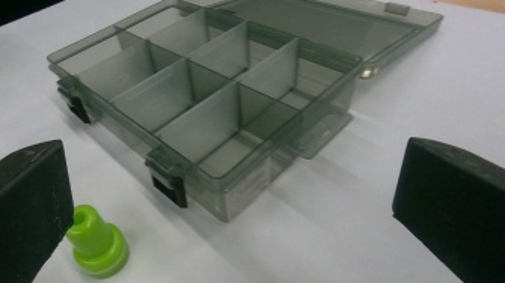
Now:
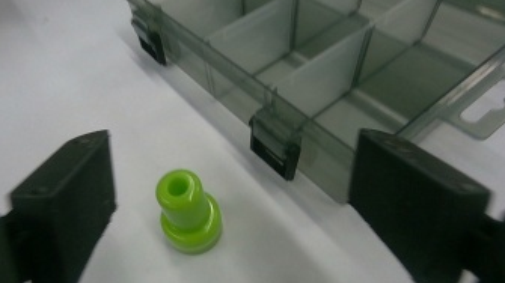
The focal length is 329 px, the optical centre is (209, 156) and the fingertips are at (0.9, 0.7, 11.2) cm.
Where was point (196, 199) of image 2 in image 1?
[94, 226]
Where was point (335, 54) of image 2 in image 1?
[210, 105]
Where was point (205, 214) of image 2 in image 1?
[108, 240]
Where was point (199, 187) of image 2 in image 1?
[96, 217]
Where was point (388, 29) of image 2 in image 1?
[254, 81]
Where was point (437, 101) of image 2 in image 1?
[276, 133]
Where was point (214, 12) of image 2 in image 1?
[130, 77]
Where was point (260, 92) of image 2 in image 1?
[149, 139]
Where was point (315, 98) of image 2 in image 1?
[205, 140]
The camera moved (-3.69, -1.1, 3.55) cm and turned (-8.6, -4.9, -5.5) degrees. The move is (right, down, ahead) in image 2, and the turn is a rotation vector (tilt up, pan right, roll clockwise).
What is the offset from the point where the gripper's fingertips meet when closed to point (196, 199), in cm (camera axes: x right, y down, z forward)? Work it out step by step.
Same point in image 1: (94, 226)
Lens distortion: small
Without the rotation = (94, 226) rotated by (8.6, 4.9, 5.5) degrees = (123, 165)
Disparity in x = 123 − 196 = -73 px
Pixels from centre = 123 − 209 = -86 px
Depth = (focal length × move right − pixels from centre × move ahead) ÷ disparity = (329 × (-3.69) − (-86) × 3.55) ÷ (-73) = (-1214.01 − (-305.3)) ÷ (-73) = -908.71 ÷ (-73) = 12.4 cm
Right of the camera = (x − centre x) × depth ÷ focal length = (196 − 209) × 12.4 ÷ 329 = -0.5 cm
Down from the camera = (y − centre y) × depth ÷ focal length = (199 − 156) × 12.4 ÷ 329 = 1.6 cm
Offset = (right, down, depth) − fingertips = (-0.5, 1.6, 12.4) − (0.9, 0.7, 11.2) = (-1.4, 0.9, 1.2) cm
Between the fingers? maybe
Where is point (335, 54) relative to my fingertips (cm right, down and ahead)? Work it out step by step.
Same point in image 1: (210, 105)
Lens distortion: small
Without the rotation = (210, 105) rotated by (8.6, 4.9, 5.5) degrees = (246, 54)
Disparity in x = 246 − 335 = -89 px
Pixels from centre = 246 − 209 = 37 px
Depth = (focal length × move right − pixels from centre × move ahead) ÷ disparity = (329 × (-3.69) − 37 × 3.55) ÷ (-89) = (-1214.01 − 131.35) ÷ (-89) = -1345.36 ÷ (-89) = 15.1 cm
Right of the camera = (x − centre x) × depth ÷ focal length = (335 − 209) × 15.1 ÷ 329 = 5.8 cm
Down from the camera = (y − centre y) × depth ÷ focal length = (54 − 156) × 15.1 ÷ 329 = -4.7 cm
Offset = (right, down, depth) − fingertips = (5.8, -4.7, 15.1) − (0.9, 0.7, 11.2) = (4.9, -5.4, 3.9) cm
Between the fingers? no
